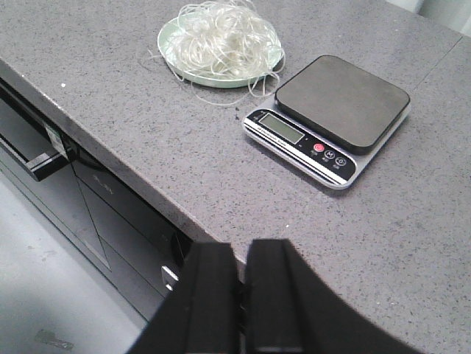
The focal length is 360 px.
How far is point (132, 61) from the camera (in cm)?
52.4
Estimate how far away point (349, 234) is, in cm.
37.5
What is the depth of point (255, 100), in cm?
49.6
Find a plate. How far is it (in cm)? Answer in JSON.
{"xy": [171, 27], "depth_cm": 56.3}
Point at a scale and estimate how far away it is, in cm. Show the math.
Pixel: (327, 121)
Edges: (283, 84), (379, 148)
Span in the image = √((379 − 283)² + (148 − 84)²) = 115 px
Physical span ≈ 14.0 cm
Distance = focal length × physical span ÷ span in the image = 360 × 14.0 ÷ 115 = 43.8 cm
